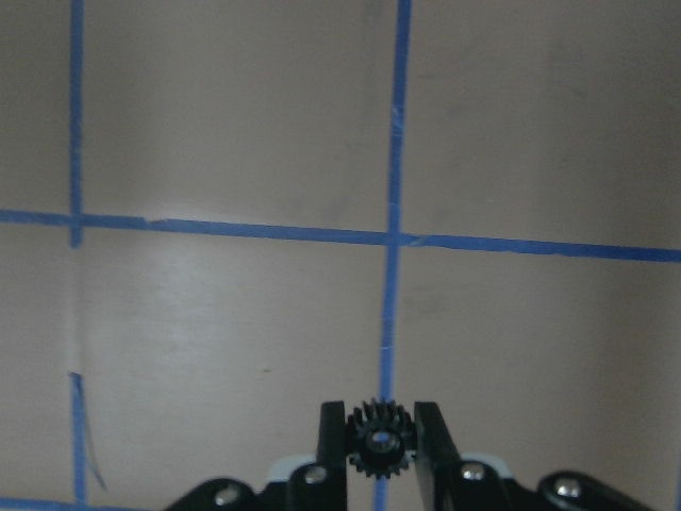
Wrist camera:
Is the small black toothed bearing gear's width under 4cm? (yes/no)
Yes
